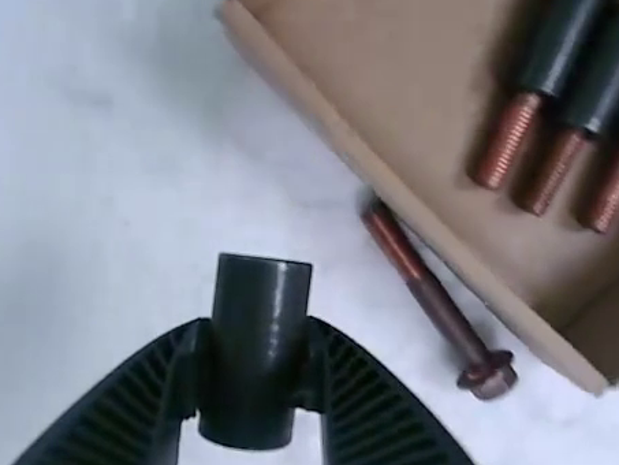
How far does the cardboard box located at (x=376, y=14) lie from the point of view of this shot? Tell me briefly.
Depth: 20.7 cm.
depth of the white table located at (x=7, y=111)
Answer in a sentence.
I'd say 19.6 cm.
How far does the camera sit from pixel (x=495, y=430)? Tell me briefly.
Roughly 21.5 cm.
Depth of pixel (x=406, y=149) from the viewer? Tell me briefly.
Estimated at 20.9 cm.
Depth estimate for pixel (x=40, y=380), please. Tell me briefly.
Somewhere near 20.0 cm.
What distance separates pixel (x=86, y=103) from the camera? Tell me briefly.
Maybe 19.8 cm.
